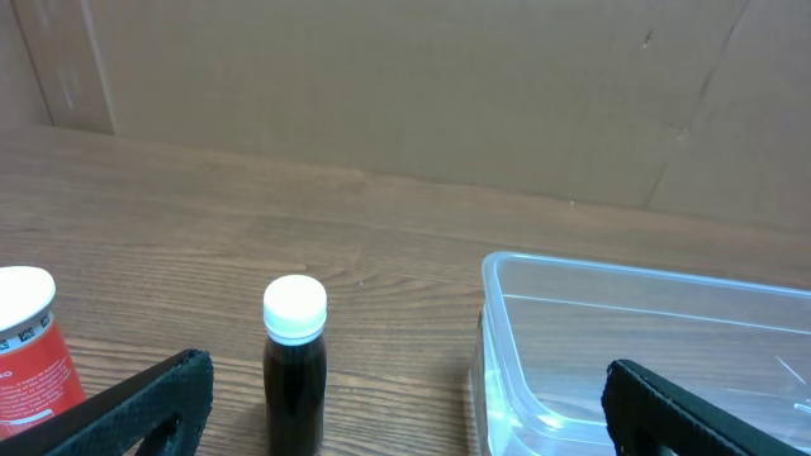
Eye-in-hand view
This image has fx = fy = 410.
What's the lateral misalignment of the white cap at pixel (294, 291) relative to the jaws, in inches? Reply in plain English. Looks like 2.1 inches left.
Would the white cap at pixel (294, 291) remain out ahead of the end effector after it moves 6 inches forward? No.
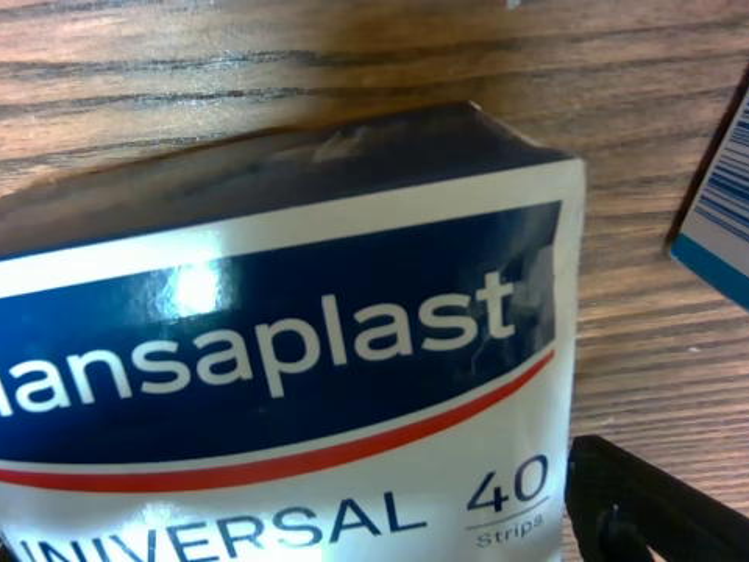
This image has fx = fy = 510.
What's the lateral misalignment of the blue box at pixel (746, 244) relative to the jaws, in inches? Reply in plain English. Looks like 2.4 inches right.
